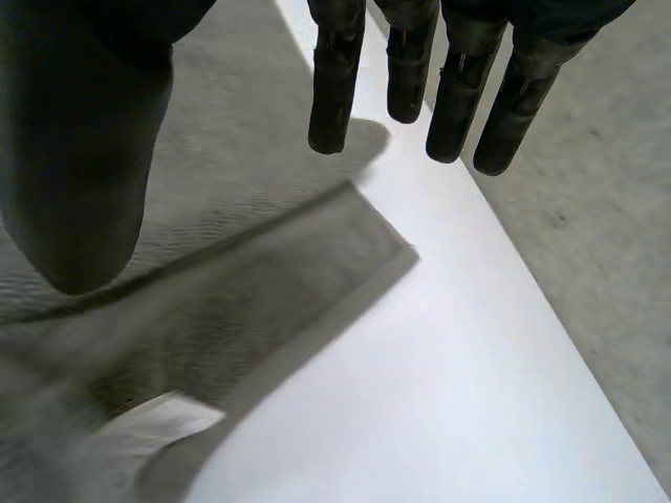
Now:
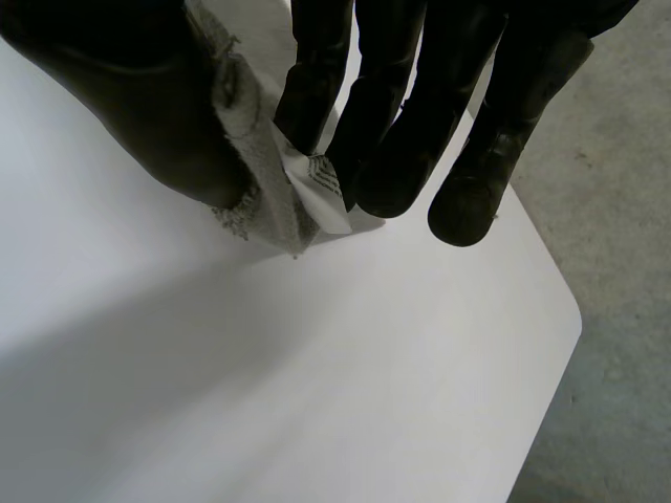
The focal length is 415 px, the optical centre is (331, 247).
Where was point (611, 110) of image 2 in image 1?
out of view
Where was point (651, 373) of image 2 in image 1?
out of view
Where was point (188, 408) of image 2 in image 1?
out of view
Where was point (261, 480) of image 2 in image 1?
out of view
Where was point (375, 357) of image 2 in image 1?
out of view
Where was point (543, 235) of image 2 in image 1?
[628, 426]
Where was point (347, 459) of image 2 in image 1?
out of view
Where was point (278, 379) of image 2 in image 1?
out of view
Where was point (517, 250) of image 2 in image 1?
[608, 457]
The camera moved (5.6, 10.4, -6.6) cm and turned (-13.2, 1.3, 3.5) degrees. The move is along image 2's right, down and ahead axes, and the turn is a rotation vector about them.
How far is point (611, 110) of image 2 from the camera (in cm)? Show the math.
Same point in image 1: out of view, so can't triangulate
Estimated depth ≈ 55.6 cm
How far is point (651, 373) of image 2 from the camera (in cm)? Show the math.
Same point in image 1: out of view, so can't triangulate
Estimated depth ≈ 62.8 cm
